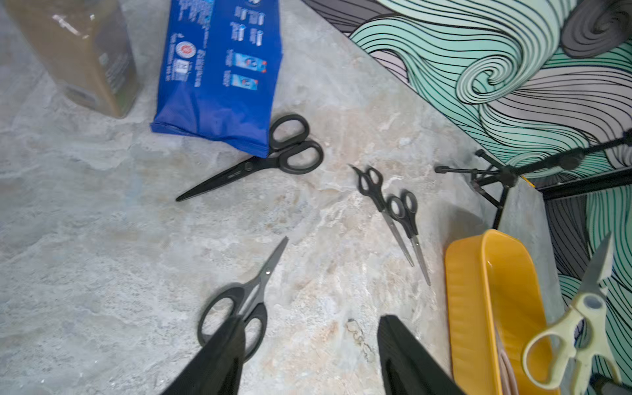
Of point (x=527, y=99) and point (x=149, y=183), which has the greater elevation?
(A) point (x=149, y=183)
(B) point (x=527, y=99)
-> (B) point (x=527, y=99)
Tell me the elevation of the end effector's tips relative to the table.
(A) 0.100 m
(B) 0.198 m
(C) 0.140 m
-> (C) 0.140 m
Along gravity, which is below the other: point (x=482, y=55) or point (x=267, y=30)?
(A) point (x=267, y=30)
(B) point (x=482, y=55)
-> (A) point (x=267, y=30)
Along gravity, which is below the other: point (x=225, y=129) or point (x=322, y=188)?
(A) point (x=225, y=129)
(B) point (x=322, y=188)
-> (B) point (x=322, y=188)
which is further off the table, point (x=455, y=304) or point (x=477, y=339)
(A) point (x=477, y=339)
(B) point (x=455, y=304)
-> (A) point (x=477, y=339)
